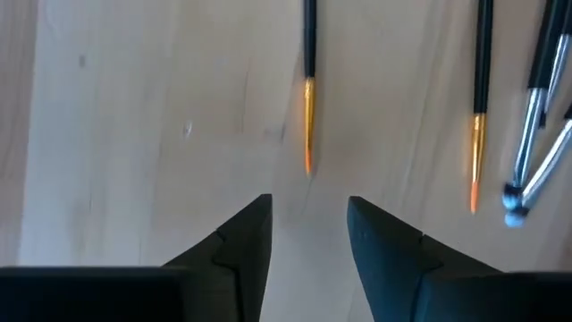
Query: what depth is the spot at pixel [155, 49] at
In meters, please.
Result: Its depth is about 0.098 meters.
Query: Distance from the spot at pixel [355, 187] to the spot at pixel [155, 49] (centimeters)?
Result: Looks like 8.8 centimeters.
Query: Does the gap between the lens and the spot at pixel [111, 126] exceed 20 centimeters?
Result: no
